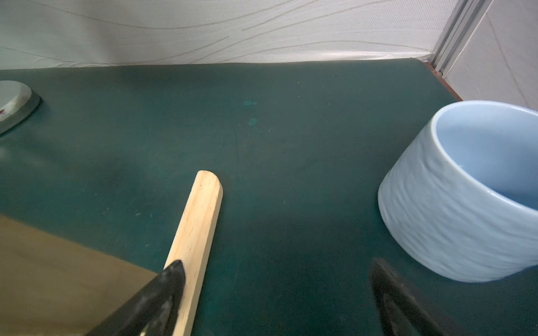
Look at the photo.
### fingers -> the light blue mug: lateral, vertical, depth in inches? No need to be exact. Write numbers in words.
four inches right, one inch up and one inch forward

